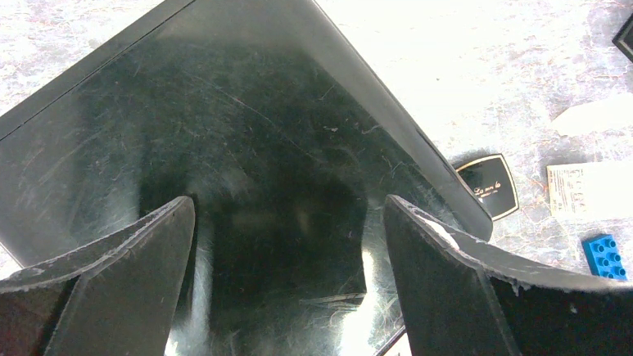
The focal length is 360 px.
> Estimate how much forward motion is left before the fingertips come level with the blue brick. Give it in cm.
~8.9 centimetres
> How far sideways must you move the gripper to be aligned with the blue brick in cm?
34.5 centimetres right
